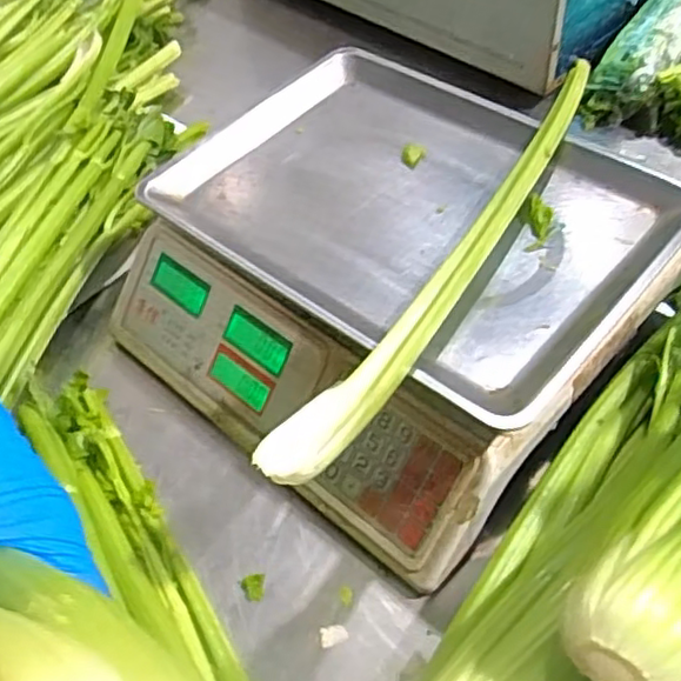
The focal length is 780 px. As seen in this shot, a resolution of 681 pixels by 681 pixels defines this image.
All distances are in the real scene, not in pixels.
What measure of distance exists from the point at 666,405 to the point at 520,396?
0.358 feet

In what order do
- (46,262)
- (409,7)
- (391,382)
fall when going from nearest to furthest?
(391,382) < (46,262) < (409,7)

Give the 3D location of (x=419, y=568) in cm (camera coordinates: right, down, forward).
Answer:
(4.8, 14.0, 47.6)

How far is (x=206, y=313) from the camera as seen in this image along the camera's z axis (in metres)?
0.58

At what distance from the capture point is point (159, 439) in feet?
1.89

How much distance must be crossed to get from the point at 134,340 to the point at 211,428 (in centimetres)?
10.5

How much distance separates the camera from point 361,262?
1.764ft

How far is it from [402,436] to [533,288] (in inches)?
5.10

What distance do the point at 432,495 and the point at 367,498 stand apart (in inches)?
1.84

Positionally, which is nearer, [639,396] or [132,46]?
[639,396]

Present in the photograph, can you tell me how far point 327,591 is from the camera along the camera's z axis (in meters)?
0.49

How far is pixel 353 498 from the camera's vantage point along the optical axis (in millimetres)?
501

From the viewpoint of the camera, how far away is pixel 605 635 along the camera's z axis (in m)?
0.33

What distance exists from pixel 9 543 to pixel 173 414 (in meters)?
0.31

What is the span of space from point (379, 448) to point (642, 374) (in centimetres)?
18.9

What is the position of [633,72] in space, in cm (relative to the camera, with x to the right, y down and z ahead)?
(27.6, -25.2, 73.1)

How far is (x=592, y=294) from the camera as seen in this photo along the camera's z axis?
488mm

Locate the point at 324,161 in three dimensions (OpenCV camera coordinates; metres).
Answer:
(-0.013, -0.140, 0.613)

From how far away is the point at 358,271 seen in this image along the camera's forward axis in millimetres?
530

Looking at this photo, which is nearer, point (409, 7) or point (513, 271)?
point (513, 271)

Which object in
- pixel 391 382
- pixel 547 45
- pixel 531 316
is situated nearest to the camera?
pixel 391 382

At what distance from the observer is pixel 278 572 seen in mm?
510

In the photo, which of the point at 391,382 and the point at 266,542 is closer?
the point at 391,382
